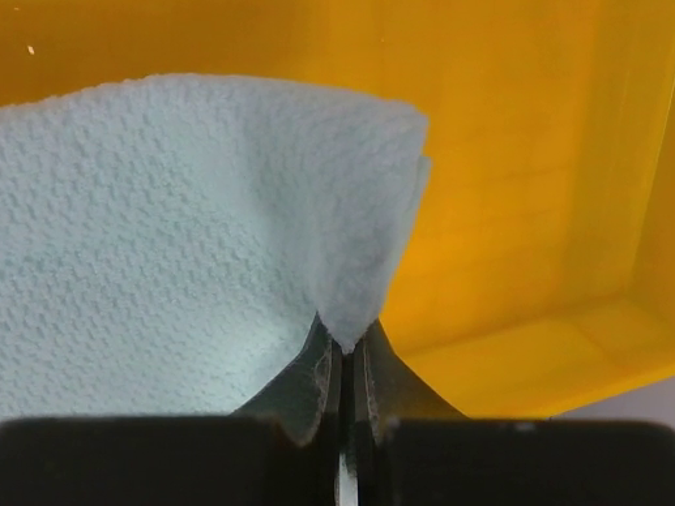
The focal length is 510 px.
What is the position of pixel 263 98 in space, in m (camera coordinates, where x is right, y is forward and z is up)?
(-0.021, 0.144, 0.043)

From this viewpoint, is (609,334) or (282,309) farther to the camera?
(609,334)

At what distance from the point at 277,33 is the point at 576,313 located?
0.255 metres

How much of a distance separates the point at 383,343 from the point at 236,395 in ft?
0.249

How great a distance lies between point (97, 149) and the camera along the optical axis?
0.147 metres

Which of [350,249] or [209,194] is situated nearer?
[350,249]

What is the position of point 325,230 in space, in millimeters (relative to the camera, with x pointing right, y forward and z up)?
(-3, 133, 6)

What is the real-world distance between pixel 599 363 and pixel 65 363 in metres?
0.280

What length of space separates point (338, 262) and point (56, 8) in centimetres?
14.8

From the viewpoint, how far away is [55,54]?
192 millimetres

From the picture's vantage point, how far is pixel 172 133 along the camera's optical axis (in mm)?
148

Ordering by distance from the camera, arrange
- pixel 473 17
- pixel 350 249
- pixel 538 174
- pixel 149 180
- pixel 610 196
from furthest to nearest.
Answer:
pixel 610 196 > pixel 538 174 > pixel 473 17 > pixel 149 180 > pixel 350 249

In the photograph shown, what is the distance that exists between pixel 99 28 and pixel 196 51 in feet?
0.115

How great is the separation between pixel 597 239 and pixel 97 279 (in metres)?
0.282

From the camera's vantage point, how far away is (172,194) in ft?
0.506

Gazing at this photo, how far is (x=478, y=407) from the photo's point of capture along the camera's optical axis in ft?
0.923

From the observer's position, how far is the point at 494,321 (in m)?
0.320

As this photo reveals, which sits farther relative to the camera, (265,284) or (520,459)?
(265,284)

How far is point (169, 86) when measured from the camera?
144 millimetres

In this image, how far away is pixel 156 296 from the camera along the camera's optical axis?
16.3 centimetres

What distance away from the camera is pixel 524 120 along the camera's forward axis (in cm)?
26.0

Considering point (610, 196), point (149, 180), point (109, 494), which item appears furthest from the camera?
point (610, 196)

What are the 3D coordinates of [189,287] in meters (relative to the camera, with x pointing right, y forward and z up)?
(-0.046, 0.163, -0.011)
